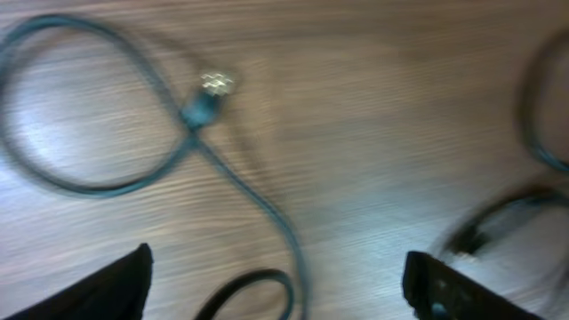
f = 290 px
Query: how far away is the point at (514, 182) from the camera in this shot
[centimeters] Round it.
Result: 22 centimeters
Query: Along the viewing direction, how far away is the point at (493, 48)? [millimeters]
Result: 197 millimeters
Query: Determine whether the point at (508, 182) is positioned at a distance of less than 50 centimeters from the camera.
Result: yes
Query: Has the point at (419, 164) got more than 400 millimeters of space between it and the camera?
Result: no
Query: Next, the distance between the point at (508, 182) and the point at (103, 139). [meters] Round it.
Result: 0.28 meters
